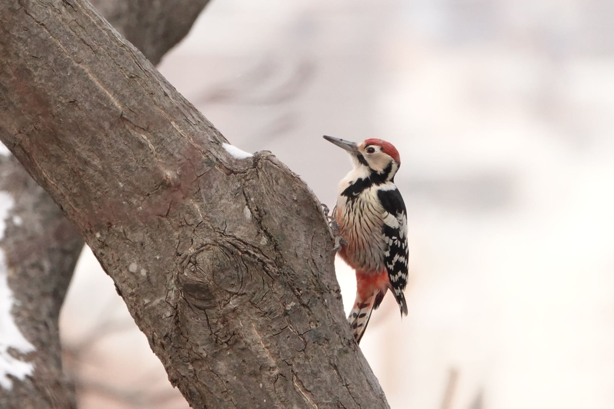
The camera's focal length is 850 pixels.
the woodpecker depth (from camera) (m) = 0.92
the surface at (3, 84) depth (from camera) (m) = 0.60
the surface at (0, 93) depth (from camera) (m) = 0.60
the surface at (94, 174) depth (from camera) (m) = 0.60
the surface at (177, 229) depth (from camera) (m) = 0.60
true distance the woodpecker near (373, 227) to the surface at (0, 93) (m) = 0.44
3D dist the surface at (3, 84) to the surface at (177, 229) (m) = 0.16
